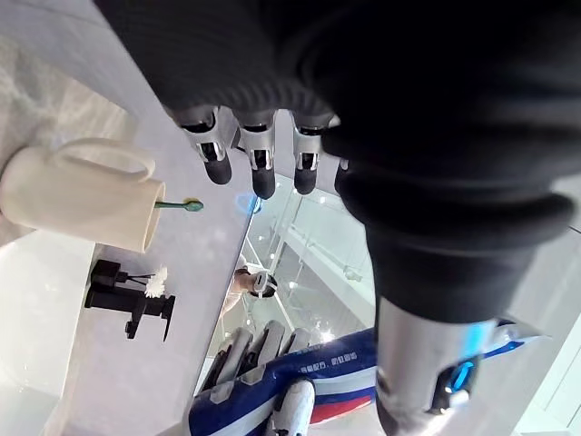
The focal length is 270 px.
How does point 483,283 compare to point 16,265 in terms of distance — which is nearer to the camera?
point 483,283

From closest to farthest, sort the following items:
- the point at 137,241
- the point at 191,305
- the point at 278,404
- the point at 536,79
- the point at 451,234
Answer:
the point at 536,79 → the point at 451,234 → the point at 278,404 → the point at 137,241 → the point at 191,305

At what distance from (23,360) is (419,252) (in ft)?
2.415

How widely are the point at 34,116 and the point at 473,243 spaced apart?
0.333m

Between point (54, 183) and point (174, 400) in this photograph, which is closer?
point (54, 183)

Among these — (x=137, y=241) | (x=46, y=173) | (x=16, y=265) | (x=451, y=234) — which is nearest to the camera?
(x=451, y=234)

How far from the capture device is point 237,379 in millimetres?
193

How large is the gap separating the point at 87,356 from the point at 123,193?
26.10 inches

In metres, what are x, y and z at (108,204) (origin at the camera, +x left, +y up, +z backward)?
(0.169, 0.022, -0.246)

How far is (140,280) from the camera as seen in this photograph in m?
0.629

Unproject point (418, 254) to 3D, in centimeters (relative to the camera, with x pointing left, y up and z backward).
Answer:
(-3.5, -0.7, -7.8)

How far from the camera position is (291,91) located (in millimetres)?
76

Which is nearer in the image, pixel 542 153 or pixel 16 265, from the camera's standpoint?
pixel 542 153

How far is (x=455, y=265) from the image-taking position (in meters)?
0.076

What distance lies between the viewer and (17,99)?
0.677 feet

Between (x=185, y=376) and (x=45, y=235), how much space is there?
52.1 centimetres

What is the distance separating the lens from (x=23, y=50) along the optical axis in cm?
19.5

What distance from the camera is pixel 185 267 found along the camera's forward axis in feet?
2.304

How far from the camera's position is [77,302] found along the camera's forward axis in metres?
0.536

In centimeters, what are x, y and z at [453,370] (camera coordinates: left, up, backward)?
(-6.6, -5.9, -11.5)

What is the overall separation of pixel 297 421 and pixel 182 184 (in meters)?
0.597

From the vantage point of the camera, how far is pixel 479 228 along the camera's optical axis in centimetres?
6.7

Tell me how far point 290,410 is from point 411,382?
82 mm
